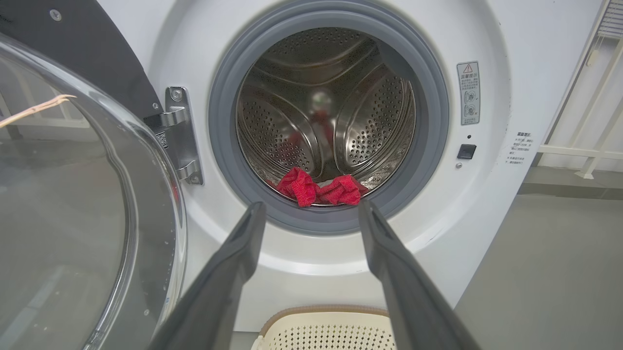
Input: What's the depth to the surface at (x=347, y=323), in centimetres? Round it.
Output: 48 cm.
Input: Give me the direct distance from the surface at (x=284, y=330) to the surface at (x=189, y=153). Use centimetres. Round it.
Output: 38 cm.
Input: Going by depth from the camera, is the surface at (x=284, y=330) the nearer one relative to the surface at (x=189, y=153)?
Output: No.
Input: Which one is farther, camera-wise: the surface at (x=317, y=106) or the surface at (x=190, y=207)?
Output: The surface at (x=317, y=106).
